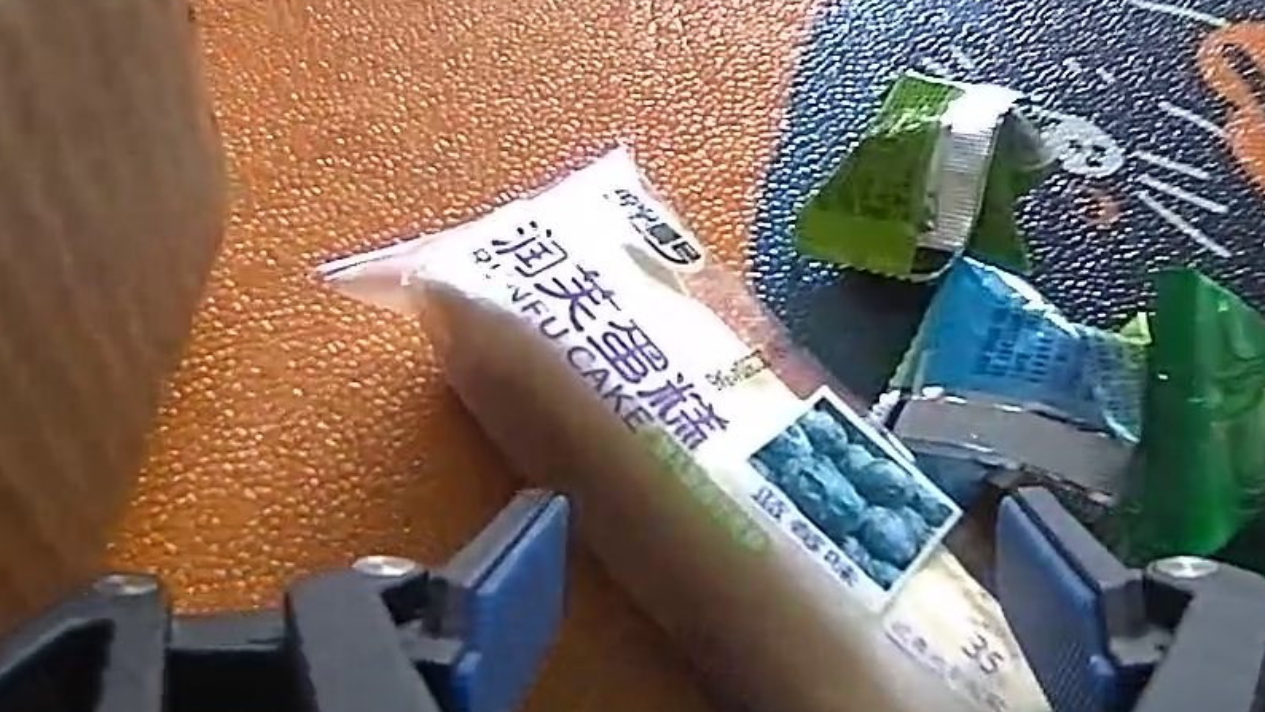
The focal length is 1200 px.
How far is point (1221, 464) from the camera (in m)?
0.195
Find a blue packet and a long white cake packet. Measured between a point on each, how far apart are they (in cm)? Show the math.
Blue packet: pixel (1001, 391), depth ≈ 19.4 cm
Long white cake packet: pixel (779, 534), depth ≈ 16.3 cm
Gap across the image ≈ 4.0 cm
Depth gap = 19.4 - 16.3 = 3.1 cm
Straight-line distance = √(gap across the image² + depth gap²) = √(4.0² + 3.1²) = 5.1 cm
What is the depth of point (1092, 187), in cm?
26.9
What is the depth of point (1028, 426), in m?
0.191
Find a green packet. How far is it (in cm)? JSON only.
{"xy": [1257, 434], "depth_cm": 19.7}
